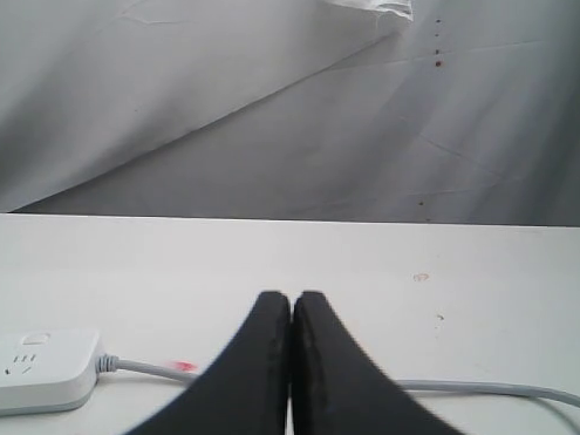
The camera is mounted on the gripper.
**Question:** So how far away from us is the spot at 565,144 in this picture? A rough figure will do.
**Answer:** The spot at 565,144 sits about 102 cm away.

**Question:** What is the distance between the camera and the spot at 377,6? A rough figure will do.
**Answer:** About 91 cm from the camera.

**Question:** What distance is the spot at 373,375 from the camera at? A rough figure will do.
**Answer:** It's roughly 8 cm from the lens.

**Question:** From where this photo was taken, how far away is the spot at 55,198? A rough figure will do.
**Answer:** Its depth is about 110 cm.

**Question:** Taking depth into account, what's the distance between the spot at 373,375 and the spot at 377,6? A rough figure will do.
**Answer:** I get 90 cm.

